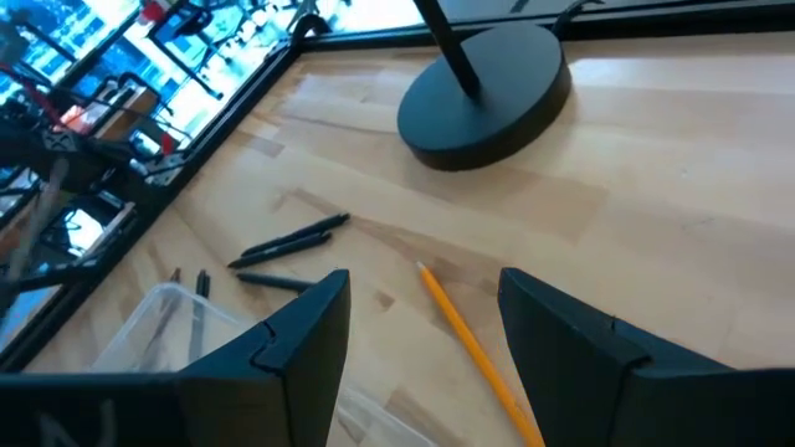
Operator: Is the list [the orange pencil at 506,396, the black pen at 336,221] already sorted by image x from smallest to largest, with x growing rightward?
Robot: No
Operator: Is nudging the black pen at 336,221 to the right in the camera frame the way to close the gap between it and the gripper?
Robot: Yes
